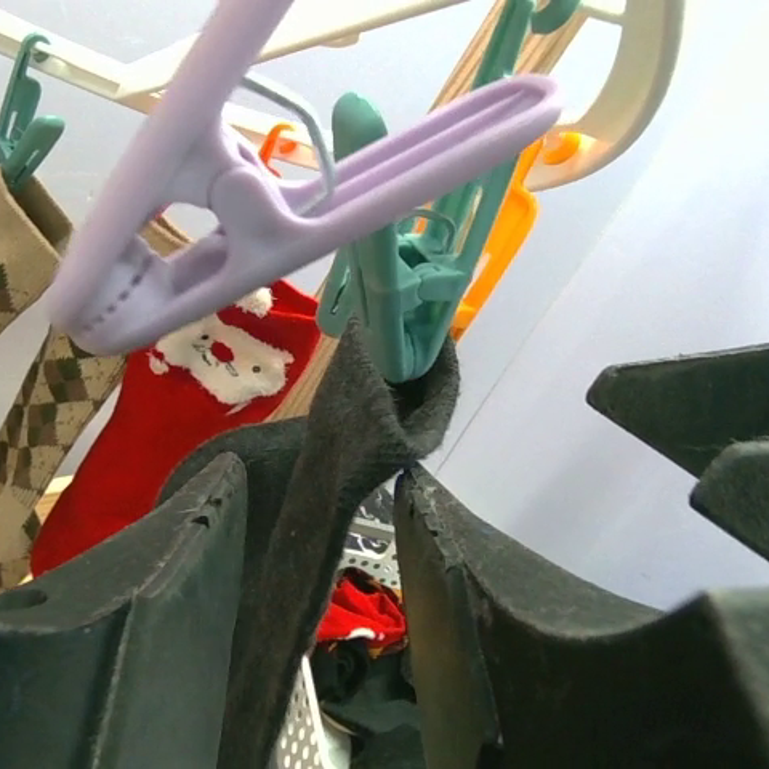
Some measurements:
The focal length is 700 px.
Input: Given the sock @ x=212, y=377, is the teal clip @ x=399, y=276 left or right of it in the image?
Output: right
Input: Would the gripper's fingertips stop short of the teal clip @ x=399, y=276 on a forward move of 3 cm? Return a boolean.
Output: false
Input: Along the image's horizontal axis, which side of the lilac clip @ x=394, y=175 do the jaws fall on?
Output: left
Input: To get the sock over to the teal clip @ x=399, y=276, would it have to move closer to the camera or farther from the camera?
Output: closer
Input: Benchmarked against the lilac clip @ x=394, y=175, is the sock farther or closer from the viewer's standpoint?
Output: farther
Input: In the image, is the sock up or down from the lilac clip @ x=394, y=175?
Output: down
